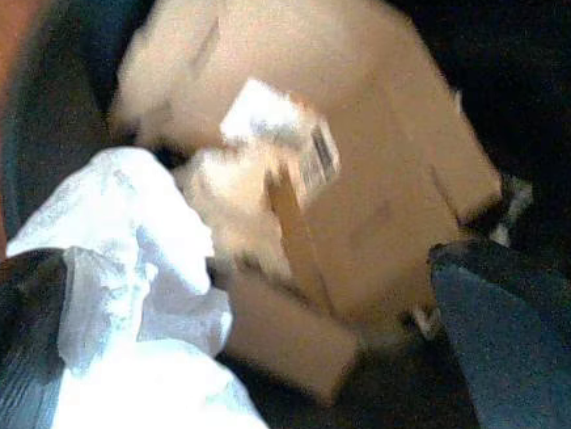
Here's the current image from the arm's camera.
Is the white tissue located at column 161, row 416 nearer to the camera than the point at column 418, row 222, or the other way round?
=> the white tissue located at column 161, row 416
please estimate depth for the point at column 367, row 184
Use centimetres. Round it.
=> 35 cm
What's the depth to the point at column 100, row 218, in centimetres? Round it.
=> 11 cm
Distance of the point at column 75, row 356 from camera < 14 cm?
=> yes
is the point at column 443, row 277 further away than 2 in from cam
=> yes
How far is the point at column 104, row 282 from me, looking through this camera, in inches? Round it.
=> 4 in
